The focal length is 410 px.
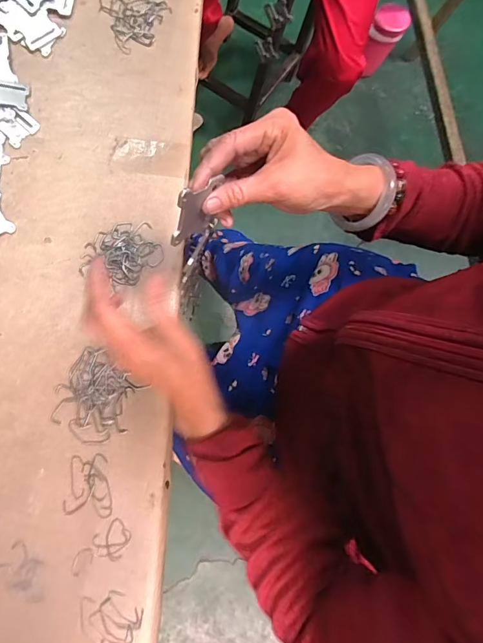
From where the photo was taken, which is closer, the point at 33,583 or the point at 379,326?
the point at 379,326

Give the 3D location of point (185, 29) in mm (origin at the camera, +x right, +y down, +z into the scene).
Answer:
(-77, -402, 505)

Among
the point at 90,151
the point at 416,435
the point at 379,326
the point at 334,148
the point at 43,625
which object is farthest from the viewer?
the point at 334,148

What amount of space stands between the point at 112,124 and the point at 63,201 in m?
0.120

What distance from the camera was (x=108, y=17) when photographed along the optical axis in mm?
486

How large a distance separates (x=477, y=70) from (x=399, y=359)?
5.732ft

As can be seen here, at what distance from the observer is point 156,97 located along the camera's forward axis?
485mm

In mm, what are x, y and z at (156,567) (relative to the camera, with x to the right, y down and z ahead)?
(-90, 236, 427)

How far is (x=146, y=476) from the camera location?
436 millimetres

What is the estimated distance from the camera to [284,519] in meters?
0.350

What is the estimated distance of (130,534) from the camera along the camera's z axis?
42.4cm

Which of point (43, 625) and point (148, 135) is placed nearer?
point (43, 625)

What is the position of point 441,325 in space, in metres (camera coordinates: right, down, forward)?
(0.125, -0.002, 0.299)

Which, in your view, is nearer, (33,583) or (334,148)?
(33,583)

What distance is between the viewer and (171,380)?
1.094 feet

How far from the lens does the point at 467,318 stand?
0.950 ft

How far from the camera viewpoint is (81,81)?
470mm

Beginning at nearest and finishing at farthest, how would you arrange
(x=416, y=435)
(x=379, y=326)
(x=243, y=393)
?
(x=416, y=435)
(x=379, y=326)
(x=243, y=393)

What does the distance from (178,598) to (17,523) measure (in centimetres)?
89.2

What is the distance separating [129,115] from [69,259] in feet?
0.665

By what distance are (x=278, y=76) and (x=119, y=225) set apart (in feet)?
3.433

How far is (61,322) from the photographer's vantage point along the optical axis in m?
0.433

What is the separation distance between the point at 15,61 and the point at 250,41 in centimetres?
110.2
